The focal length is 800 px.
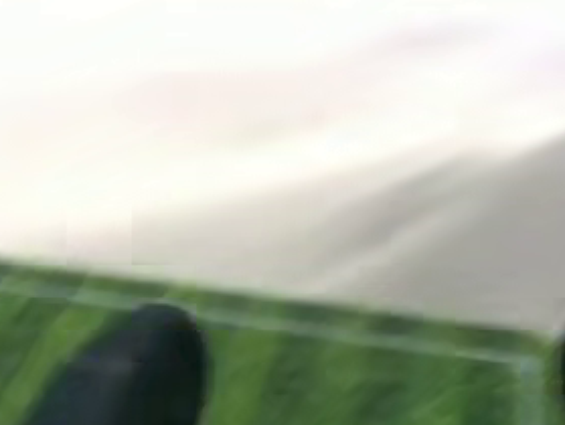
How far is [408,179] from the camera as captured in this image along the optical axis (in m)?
0.292

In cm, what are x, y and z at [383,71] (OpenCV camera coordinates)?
(4.7, -6.4, 37.2)

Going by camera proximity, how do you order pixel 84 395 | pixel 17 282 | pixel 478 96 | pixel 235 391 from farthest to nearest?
pixel 478 96, pixel 17 282, pixel 235 391, pixel 84 395

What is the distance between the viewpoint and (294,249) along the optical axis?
259 mm

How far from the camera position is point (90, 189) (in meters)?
0.304

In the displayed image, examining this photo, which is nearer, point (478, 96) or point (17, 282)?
point (17, 282)

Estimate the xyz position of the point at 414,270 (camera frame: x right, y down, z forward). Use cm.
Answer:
(4.1, 1.8, 24.5)

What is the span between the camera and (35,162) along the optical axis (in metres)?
0.326

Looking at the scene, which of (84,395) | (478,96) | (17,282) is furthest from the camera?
(478,96)

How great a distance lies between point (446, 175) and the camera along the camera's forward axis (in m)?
0.292

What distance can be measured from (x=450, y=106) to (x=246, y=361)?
171 millimetres

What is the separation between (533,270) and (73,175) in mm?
176

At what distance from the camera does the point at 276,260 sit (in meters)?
0.256

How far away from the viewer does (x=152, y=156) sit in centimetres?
32.2

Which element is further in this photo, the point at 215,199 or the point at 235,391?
the point at 215,199

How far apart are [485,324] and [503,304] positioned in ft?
0.041

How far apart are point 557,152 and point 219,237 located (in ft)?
0.435

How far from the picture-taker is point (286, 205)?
28.3cm

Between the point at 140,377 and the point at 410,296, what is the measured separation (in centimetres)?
15.7

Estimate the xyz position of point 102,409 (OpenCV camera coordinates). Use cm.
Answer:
(-1.8, 2.0, 8.0)

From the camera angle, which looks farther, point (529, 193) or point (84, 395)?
point (529, 193)

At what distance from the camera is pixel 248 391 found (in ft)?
0.673

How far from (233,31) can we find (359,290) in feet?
0.741
